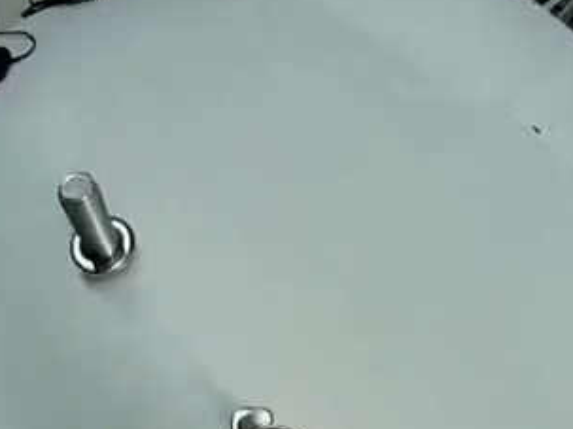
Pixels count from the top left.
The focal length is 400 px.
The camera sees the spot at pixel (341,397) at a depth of 18.8 centimeters.
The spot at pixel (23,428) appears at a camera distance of 15.0 centimeters.
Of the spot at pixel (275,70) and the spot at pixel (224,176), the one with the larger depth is the spot at pixel (275,70).
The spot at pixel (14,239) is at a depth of 20.9 centimeters.
